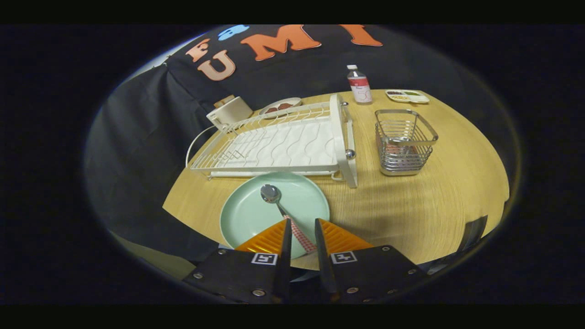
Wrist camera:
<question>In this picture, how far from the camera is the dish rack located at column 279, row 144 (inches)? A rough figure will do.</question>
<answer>About 16 in.</answer>
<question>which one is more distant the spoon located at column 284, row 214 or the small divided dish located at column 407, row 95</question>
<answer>The small divided dish is the farther one.</answer>
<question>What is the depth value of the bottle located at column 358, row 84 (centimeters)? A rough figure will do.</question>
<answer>About 35 cm from the camera.</answer>
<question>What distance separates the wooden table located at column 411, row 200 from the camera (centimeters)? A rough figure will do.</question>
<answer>Looks like 17 cm.</answer>
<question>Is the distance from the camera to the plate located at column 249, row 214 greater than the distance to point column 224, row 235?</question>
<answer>yes</answer>
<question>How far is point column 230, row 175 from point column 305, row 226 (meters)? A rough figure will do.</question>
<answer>I get 0.25 m.</answer>
